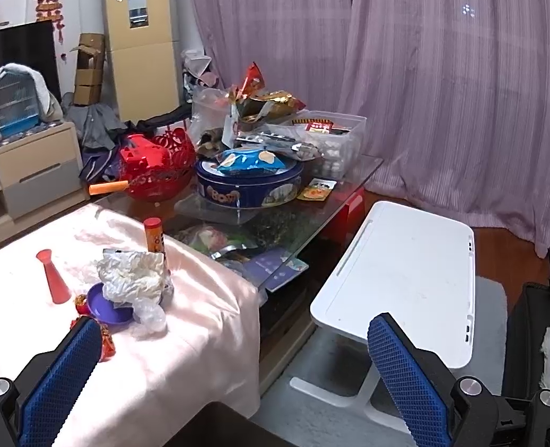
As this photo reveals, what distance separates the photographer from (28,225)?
1.376 metres

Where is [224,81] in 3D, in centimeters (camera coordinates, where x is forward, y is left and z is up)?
(207.5, 32.4, 97.8)

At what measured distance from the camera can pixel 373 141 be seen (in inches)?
65.33

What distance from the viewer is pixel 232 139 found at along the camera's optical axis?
76.2cm

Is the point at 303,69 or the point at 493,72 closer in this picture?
the point at 493,72

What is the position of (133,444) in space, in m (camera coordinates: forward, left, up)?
(0.315, 0.169, -0.281)

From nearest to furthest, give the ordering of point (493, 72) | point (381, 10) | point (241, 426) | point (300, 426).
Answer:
1. point (241, 426)
2. point (300, 426)
3. point (493, 72)
4. point (381, 10)

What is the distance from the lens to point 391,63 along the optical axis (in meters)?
1.426

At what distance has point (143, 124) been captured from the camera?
5.794 feet

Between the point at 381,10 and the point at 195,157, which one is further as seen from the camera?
the point at 381,10

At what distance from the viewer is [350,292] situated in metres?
0.660

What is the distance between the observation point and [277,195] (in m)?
0.718

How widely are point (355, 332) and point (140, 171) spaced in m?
0.587

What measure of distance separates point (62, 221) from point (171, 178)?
286 mm

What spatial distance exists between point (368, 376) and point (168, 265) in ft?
1.525

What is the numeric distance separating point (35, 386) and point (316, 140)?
2.625 feet

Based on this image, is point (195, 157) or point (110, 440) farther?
point (195, 157)

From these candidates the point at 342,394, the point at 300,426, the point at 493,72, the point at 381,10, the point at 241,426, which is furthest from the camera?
the point at 381,10

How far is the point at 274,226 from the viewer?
674mm

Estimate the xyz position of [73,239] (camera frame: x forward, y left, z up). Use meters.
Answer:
(0.585, 0.416, -0.033)

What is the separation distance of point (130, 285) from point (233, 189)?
362 mm

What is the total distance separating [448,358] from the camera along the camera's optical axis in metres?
0.499

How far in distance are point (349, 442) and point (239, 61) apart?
81.43 inches
